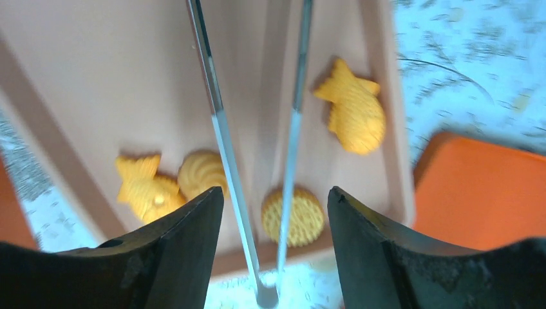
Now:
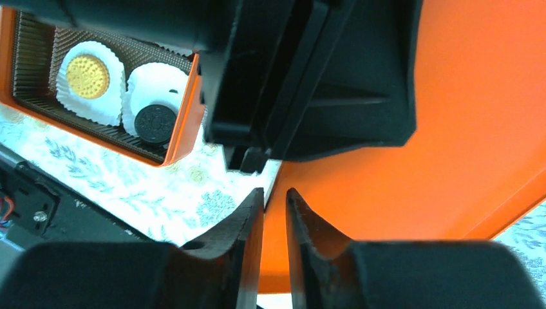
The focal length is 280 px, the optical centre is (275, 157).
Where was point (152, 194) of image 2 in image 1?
out of view
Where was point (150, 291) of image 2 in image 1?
on the gripper
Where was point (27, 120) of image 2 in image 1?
out of view
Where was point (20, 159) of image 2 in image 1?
out of view
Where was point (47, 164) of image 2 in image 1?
out of view
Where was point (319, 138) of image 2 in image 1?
moved
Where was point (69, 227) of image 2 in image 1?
out of view
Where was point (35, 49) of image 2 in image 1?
out of view
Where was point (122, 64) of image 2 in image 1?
out of view
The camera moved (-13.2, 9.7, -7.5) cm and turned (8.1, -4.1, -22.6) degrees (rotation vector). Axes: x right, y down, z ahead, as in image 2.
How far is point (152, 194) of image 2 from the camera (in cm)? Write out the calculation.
Same point in image 1: out of view, so can't triangulate
Depth by eye ≈ 35.8 cm
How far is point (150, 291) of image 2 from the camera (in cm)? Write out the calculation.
Same point in image 1: it moves with the camera, so can't triangulate
Depth by eye ≈ 3.0 cm
